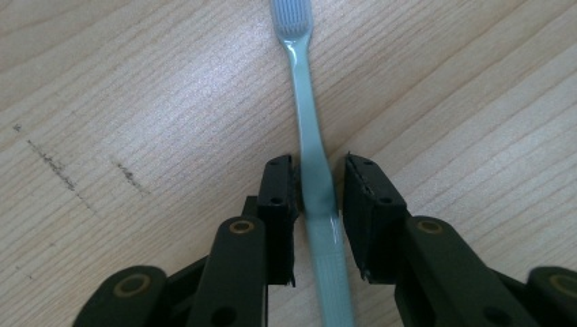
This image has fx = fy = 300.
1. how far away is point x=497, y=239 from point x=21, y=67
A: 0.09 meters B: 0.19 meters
B: 0.19 meters
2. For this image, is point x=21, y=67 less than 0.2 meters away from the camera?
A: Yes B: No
A: Yes
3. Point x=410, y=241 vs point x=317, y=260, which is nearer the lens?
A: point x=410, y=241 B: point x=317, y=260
A: point x=410, y=241
